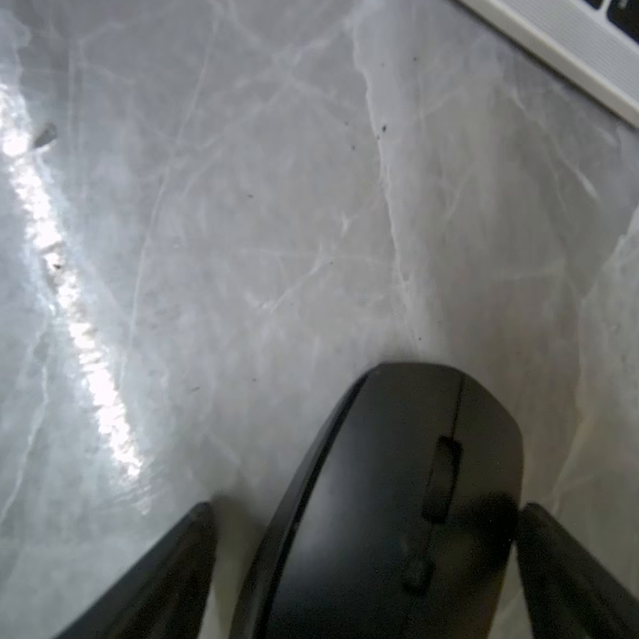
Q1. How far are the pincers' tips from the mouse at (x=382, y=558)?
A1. 0.6 in

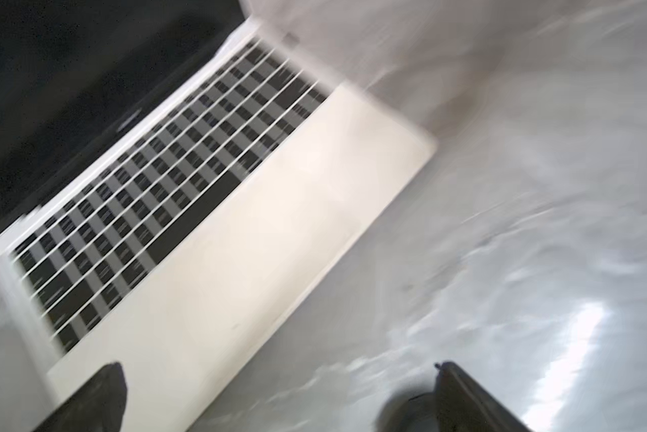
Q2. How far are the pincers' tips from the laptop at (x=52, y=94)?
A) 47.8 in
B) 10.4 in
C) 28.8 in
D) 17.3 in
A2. B)

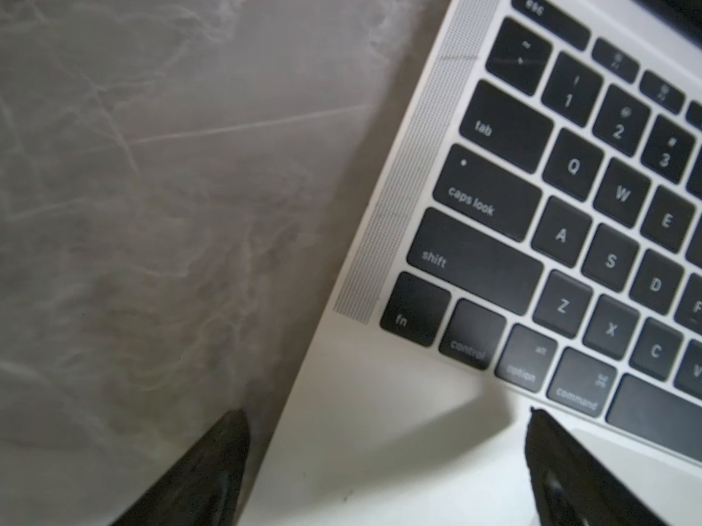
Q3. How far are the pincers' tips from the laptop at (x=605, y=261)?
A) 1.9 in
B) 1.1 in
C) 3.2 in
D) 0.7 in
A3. C)

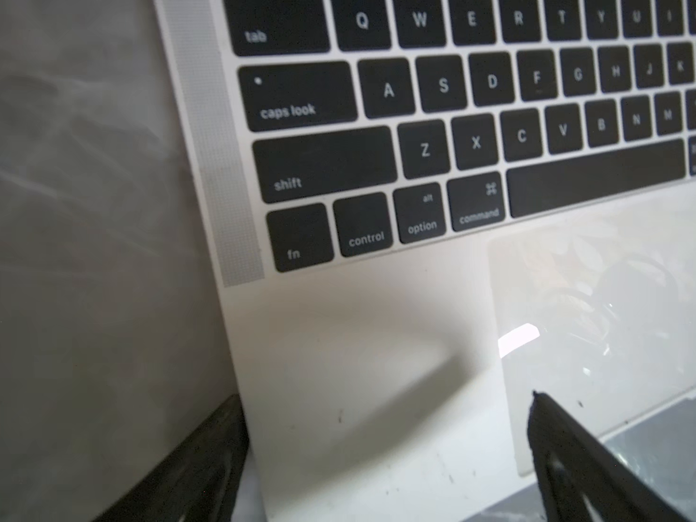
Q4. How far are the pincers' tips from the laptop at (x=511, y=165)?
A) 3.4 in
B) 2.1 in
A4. A)

